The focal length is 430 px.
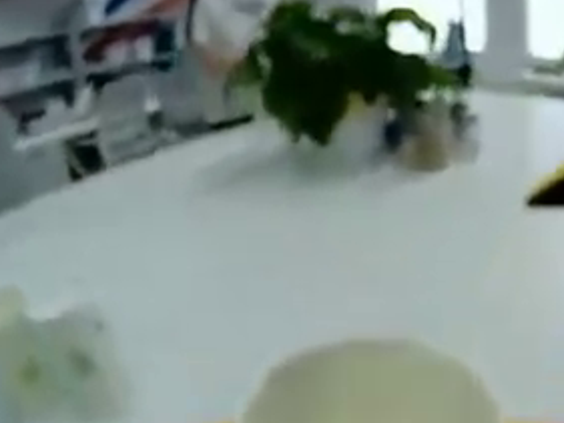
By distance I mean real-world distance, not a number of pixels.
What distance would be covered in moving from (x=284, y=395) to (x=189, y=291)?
0.321 meters

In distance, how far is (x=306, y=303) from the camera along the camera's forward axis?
363mm

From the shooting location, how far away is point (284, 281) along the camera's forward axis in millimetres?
404

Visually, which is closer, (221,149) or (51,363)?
(51,363)

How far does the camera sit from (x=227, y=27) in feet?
4.586

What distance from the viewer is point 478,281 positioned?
34.7 centimetres

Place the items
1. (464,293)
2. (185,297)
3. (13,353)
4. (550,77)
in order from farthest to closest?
(550,77) → (185,297) → (464,293) → (13,353)

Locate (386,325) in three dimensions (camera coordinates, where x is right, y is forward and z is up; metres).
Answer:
(0.079, 0.314, -0.088)

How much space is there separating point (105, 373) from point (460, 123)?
0.650 metres

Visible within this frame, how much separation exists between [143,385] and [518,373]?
10.52 inches

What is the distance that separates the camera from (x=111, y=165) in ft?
8.677

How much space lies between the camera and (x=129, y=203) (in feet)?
2.431

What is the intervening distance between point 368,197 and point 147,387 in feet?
1.316

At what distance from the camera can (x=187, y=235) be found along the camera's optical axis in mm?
553

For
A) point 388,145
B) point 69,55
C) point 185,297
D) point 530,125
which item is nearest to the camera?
point 185,297

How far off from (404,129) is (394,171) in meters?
0.081

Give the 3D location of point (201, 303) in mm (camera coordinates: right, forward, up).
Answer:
(-76, 387, -84)

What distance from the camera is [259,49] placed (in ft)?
2.205

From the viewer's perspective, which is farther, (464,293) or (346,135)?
(346,135)

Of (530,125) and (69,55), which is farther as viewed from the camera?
(69,55)

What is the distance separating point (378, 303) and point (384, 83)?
1.412 ft

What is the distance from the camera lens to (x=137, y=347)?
335 millimetres

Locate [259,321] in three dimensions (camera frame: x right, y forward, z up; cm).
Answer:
(-2.0, 34.7, -9.1)
